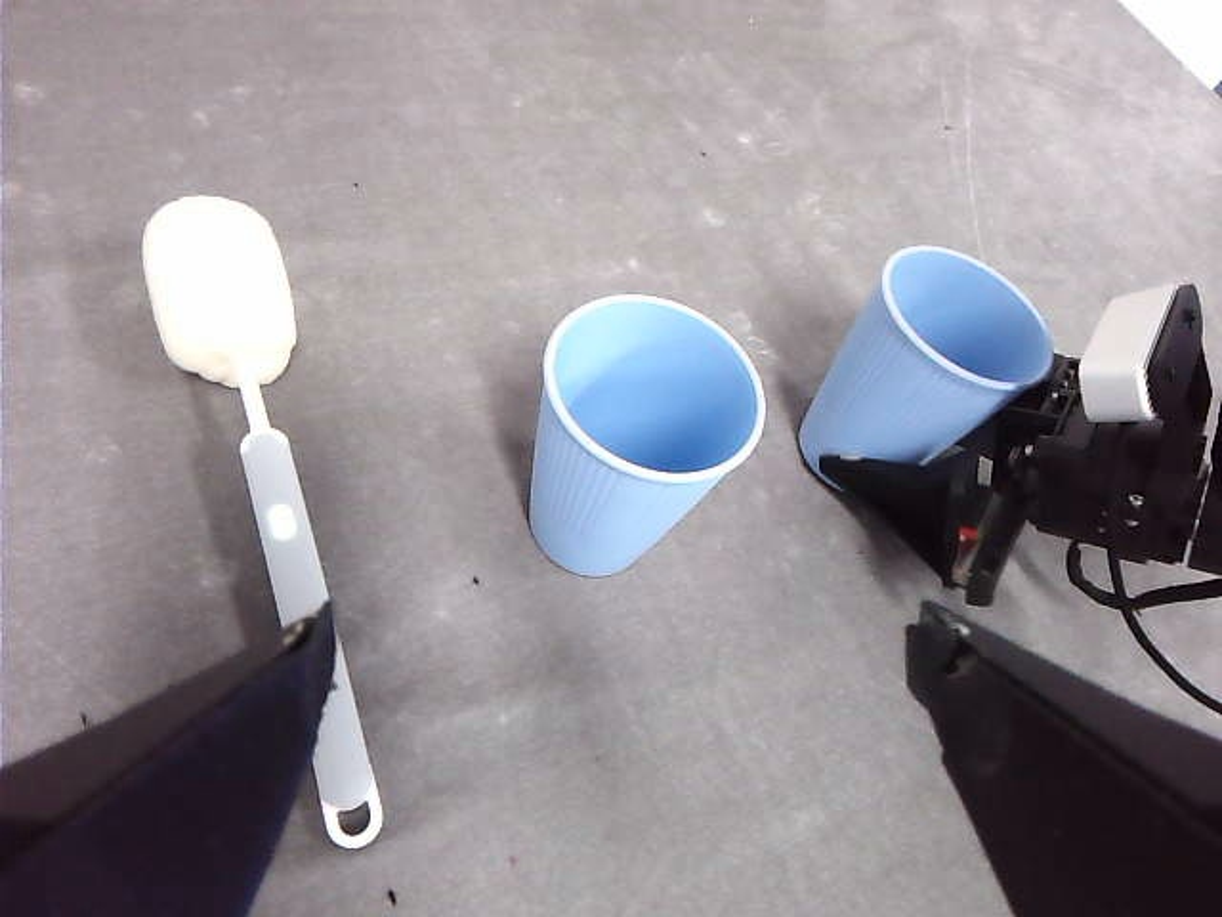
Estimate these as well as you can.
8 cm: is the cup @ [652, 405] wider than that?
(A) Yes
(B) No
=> (A) Yes
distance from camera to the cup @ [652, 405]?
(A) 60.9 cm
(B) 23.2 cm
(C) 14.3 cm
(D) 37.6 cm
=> (D) 37.6 cm
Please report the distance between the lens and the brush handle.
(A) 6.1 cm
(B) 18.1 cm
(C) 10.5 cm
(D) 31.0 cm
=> (D) 31.0 cm
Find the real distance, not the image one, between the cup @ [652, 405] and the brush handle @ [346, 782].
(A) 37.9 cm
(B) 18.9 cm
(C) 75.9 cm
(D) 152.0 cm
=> (B) 18.9 cm
